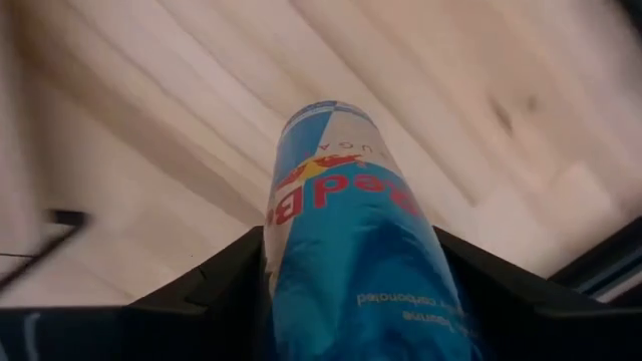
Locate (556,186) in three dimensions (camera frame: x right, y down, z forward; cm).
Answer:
(17.1, 0.3, 23.2)

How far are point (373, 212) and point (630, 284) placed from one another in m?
0.287

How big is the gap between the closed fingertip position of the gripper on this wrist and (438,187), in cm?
14.7

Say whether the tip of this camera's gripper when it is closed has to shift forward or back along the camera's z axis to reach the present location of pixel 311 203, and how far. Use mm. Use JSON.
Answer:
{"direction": "back", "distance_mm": 27}

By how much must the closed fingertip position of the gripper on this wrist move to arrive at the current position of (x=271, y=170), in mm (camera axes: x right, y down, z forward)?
(-44, -27, 122)

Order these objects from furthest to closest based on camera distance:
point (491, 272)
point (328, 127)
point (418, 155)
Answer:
point (418, 155)
point (328, 127)
point (491, 272)

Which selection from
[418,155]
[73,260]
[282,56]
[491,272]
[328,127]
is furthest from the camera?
[73,260]

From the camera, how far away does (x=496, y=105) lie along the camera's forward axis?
8.40 inches

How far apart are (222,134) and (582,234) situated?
0.278 m

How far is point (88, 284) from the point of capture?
26.8 centimetres

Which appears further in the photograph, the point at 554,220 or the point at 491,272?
the point at 554,220

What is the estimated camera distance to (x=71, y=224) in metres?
0.248

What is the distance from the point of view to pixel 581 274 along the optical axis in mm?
245

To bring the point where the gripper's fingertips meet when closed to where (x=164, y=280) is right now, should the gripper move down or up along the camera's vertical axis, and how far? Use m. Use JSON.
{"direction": "down", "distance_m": 0.062}

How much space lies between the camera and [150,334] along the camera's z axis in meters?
0.042

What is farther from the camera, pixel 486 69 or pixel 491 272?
pixel 486 69

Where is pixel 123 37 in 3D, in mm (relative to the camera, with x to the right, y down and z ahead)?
(-122, -91, 202)

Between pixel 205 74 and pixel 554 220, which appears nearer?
pixel 205 74

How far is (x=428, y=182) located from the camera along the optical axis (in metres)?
0.232

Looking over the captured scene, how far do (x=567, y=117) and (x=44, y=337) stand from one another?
10.75 inches

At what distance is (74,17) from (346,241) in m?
0.233

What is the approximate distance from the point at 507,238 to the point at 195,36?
263 mm

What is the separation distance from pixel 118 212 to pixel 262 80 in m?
0.149

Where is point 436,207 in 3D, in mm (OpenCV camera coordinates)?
(87, 18, 239)

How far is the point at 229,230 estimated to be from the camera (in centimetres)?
24.8

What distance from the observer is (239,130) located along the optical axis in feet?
0.727

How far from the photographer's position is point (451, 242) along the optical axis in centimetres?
9.0
